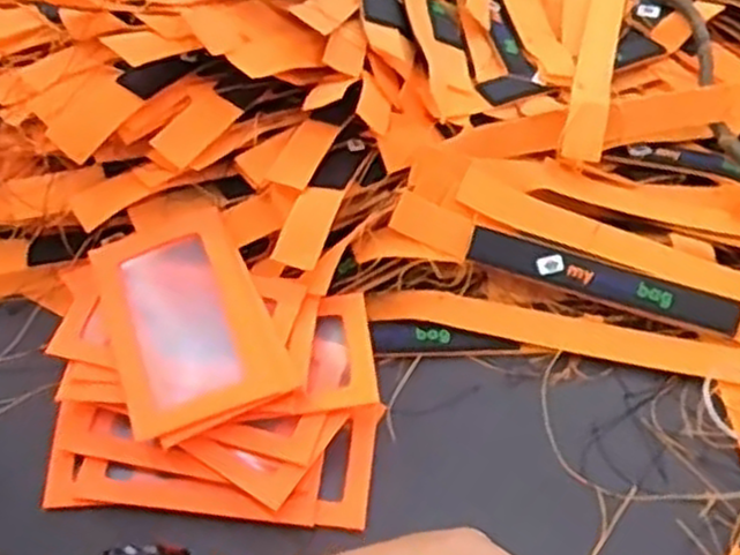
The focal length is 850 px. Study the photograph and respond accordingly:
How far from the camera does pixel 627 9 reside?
0.54 m

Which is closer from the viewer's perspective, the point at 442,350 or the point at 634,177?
the point at 442,350

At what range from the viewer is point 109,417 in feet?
1.26

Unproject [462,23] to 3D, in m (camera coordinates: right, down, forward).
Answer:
(0.055, -0.150, 0.520)

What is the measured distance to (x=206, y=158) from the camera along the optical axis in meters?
0.40

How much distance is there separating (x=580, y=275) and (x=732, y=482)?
4.73 inches

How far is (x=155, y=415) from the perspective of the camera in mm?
353

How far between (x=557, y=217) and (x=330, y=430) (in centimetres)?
16.1

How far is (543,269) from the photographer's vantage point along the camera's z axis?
0.43 meters

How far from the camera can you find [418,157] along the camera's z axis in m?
0.43

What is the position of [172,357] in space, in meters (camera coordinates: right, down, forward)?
(-0.086, 0.035, 0.368)

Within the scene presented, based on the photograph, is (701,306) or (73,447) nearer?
(73,447)

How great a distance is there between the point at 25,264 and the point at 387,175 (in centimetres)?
18.3

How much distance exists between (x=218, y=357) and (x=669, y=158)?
0.882 ft

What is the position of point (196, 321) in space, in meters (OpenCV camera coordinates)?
(-0.077, 0.020, 0.378)

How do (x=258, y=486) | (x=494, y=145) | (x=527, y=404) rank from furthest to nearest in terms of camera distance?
(x=494, y=145) > (x=527, y=404) > (x=258, y=486)

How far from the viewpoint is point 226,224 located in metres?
0.41

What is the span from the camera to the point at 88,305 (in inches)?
15.54

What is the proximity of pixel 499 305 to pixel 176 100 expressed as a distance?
0.18 m

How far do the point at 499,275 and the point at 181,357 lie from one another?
0.17 m

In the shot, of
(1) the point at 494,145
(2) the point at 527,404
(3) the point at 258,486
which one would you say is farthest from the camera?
(1) the point at 494,145

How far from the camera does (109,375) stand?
14.65 inches
